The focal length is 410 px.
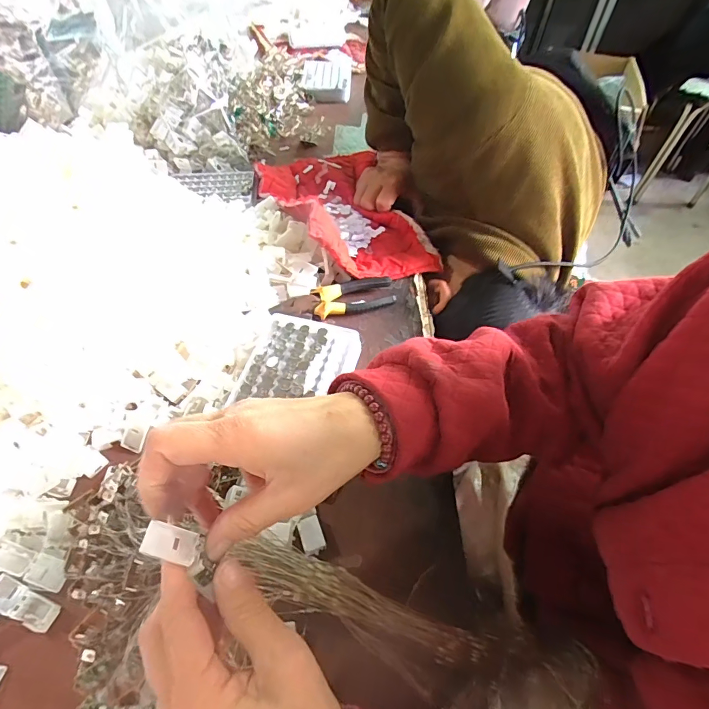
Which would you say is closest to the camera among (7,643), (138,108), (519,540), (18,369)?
(7,643)

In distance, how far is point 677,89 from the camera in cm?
159.5

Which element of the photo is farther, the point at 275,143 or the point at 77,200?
the point at 275,143

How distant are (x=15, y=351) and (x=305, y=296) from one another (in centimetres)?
27.5

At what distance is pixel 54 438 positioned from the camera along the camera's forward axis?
0.358 meters

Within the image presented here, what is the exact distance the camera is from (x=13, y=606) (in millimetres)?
291

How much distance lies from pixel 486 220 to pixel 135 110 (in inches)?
19.59

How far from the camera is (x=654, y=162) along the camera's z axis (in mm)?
1786

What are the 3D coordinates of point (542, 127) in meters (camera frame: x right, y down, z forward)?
(0.218, -0.264, 0.475)

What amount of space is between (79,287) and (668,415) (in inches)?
19.16

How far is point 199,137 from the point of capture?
59.2cm

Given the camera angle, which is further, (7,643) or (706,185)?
(706,185)

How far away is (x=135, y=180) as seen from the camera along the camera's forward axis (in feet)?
1.530

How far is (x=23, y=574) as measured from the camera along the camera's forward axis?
11.81 inches

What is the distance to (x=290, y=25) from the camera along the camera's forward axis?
1.061 m

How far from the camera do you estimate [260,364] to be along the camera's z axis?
390 millimetres

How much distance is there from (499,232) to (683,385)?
31.6cm

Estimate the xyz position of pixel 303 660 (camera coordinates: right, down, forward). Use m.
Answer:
(-0.024, 0.144, 0.194)

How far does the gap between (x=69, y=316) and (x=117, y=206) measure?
14.1 centimetres

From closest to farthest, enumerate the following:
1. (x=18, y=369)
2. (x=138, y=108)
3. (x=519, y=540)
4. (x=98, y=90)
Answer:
1. (x=18, y=369)
2. (x=519, y=540)
3. (x=138, y=108)
4. (x=98, y=90)

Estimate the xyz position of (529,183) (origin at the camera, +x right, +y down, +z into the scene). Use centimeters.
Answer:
(20.4, -20.0, 47.7)

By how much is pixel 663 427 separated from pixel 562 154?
0.386 meters

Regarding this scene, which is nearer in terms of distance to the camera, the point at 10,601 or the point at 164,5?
the point at 10,601
